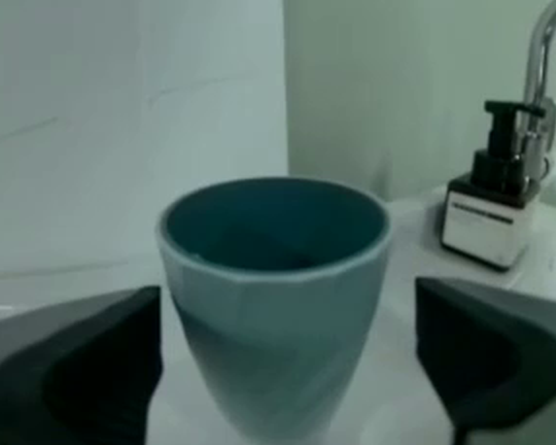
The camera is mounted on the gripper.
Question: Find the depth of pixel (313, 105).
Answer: 33.2 centimeters

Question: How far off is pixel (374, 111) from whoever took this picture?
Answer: 37.2 centimeters

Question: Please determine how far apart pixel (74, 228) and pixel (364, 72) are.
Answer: 37.5 centimeters

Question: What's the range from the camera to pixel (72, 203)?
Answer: 21.5 centimeters

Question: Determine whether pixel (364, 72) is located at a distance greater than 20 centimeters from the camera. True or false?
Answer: true

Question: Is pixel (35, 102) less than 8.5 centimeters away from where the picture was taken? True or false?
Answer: false

